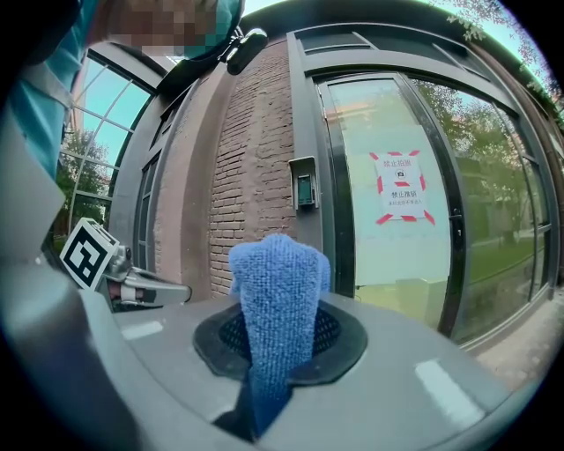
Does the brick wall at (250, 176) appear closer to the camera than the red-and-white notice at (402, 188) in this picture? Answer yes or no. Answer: No
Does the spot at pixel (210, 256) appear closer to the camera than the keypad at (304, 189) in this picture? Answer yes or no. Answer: No
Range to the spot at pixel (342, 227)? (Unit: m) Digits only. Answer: 0.753
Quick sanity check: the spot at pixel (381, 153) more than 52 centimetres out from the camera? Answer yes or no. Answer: Yes
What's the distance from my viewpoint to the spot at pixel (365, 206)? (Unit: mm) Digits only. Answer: 717
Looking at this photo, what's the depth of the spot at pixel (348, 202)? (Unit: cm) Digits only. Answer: 75.5
